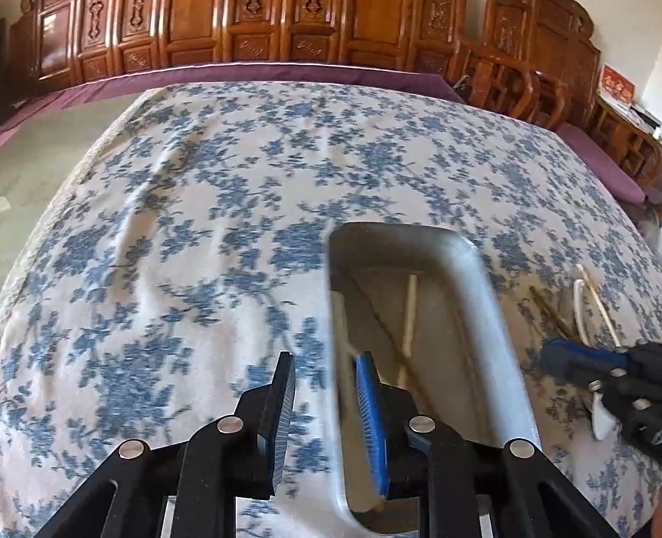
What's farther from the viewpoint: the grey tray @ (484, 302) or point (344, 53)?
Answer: point (344, 53)
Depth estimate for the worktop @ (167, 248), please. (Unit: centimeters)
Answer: about 28.2 cm
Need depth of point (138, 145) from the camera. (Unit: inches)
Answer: about 15.6 in
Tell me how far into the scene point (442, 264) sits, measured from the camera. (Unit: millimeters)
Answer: about 280 mm
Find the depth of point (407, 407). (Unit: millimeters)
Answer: about 86 mm
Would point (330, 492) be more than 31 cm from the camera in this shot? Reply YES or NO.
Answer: NO
